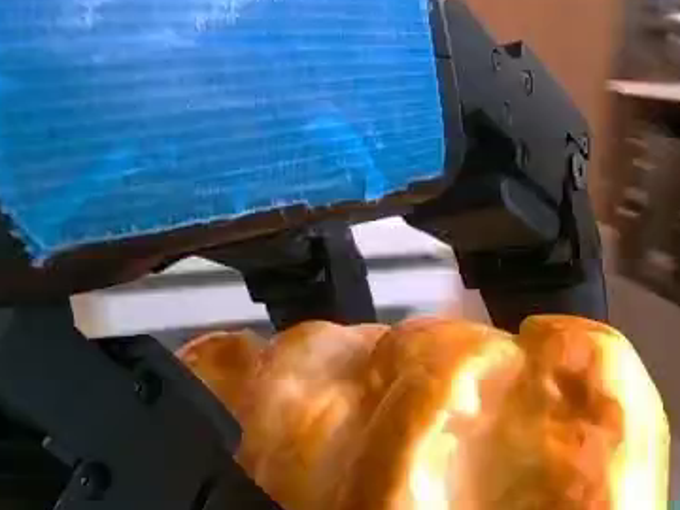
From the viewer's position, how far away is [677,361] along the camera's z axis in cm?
232.5

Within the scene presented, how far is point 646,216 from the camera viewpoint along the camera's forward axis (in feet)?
10.011

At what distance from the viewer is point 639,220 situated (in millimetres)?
3121

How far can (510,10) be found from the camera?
3108 millimetres

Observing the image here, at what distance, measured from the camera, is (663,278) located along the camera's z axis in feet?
9.594

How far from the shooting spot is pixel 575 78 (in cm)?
322.9

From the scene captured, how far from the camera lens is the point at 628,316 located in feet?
9.111

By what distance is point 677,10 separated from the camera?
2.979 metres
